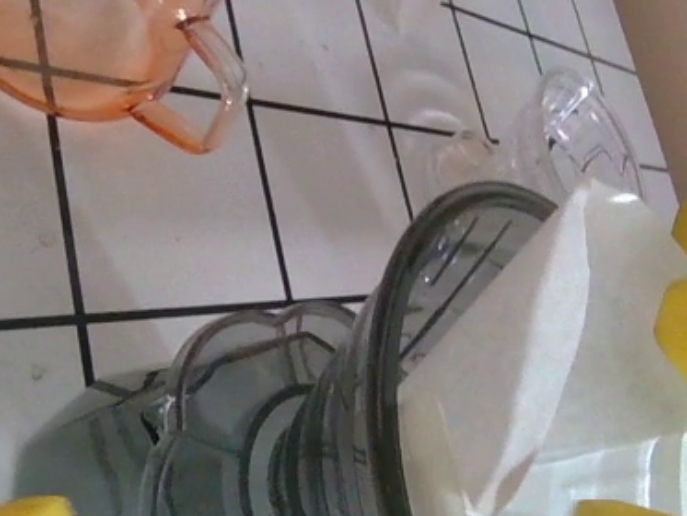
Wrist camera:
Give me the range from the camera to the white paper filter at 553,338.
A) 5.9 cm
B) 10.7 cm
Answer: B
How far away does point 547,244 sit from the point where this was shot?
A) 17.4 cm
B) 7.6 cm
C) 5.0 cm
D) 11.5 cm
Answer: D
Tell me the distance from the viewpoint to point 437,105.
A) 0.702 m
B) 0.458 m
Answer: B
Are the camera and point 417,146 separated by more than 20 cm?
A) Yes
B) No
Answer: A
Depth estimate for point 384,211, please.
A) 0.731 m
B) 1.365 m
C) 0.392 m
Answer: C
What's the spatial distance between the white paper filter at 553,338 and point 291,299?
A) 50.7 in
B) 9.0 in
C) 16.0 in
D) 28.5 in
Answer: B
